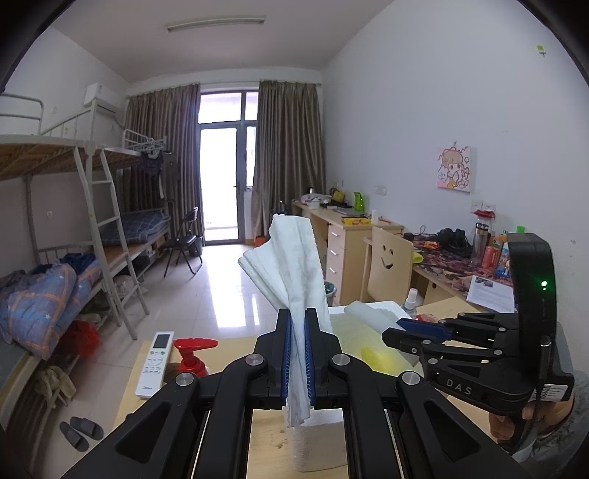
Question: Report the point-to-point distance between pixel (122, 260) and pixel (133, 322). (Unit: feet)
Answer: About 1.7 feet.

Question: Can you tell me which is farther away, pixel (230, 383) or pixel (179, 124)?
Answer: Pixel (179, 124), by depth.

Question: Find the depth of pixel (133, 322). (Unit: feet)
Answer: Roughly 4.9 feet from the viewpoint.

